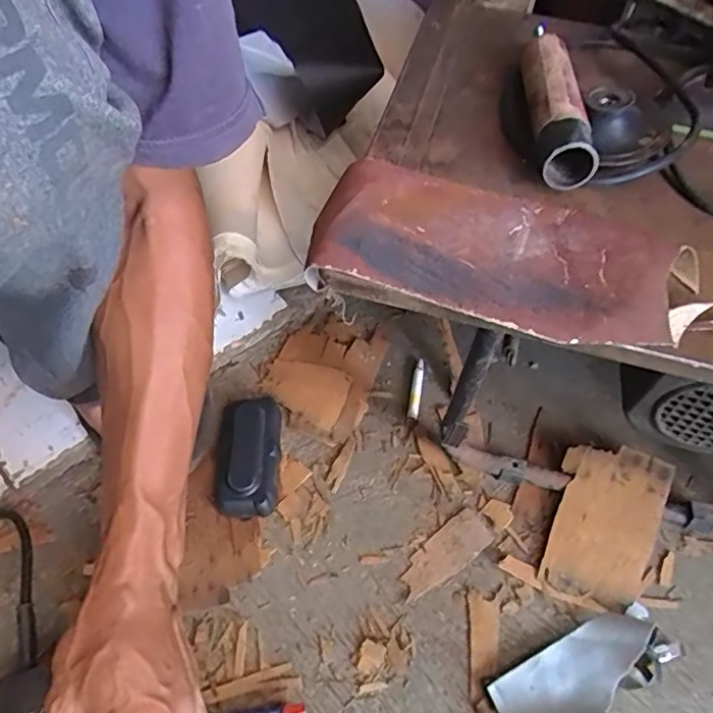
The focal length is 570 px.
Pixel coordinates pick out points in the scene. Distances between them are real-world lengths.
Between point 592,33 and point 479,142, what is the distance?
197 millimetres

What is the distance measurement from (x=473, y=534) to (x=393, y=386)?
158 millimetres

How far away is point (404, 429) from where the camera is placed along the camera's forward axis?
21.12 inches

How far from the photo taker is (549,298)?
0.312m

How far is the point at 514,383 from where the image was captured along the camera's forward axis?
56.8cm

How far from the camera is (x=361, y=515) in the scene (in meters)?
0.492

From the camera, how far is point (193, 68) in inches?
10.05

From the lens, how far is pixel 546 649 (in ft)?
1.416

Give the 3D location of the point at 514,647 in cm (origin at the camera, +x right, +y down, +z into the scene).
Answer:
(12.3, 22.5, 44.1)

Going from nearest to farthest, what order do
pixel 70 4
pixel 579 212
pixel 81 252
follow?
1. pixel 70 4
2. pixel 81 252
3. pixel 579 212

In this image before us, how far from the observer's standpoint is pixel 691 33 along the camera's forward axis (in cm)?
51.4

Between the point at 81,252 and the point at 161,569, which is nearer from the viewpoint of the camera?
the point at 81,252

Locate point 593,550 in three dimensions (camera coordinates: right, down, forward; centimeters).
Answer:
(19.7, 16.2, 47.4)

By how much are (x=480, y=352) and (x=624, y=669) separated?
0.261 metres

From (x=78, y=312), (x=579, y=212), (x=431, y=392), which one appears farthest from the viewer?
(x=431, y=392)

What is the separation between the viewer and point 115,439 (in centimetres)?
34.8

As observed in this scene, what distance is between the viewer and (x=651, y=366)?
1.012ft

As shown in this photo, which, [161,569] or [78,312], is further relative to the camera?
[161,569]

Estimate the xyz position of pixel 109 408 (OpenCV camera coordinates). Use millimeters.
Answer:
(-154, 33, 355)

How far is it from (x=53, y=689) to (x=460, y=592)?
290mm

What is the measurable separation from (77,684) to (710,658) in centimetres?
45.3

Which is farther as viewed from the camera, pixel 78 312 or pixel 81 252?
pixel 78 312

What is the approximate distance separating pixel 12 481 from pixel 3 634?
4.65 inches
